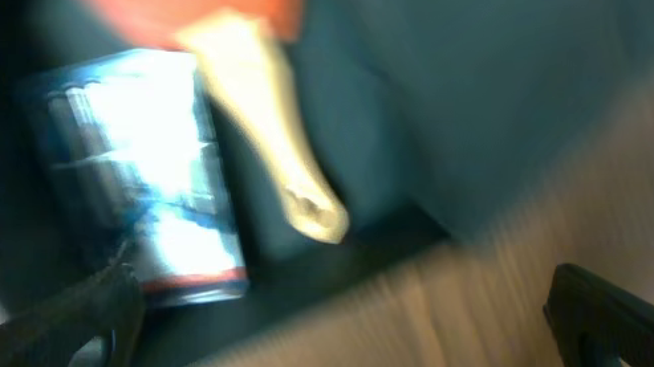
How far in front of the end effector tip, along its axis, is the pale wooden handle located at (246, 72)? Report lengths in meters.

0.141 m.

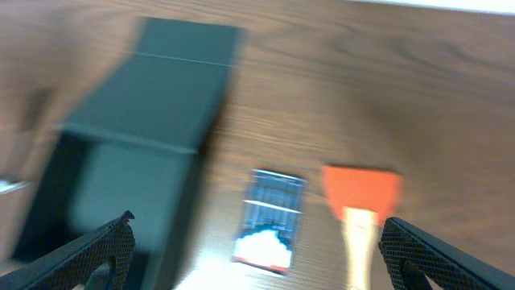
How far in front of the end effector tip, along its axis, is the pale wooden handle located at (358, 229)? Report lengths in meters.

0.203 m.

